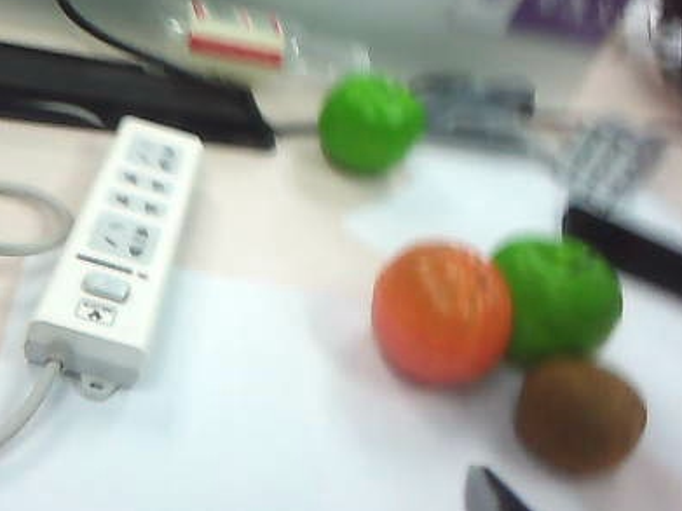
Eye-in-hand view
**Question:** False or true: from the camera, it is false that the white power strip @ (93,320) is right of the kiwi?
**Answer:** true

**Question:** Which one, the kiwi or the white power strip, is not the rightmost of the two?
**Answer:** the white power strip

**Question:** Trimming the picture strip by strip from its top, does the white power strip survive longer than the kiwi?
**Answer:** no

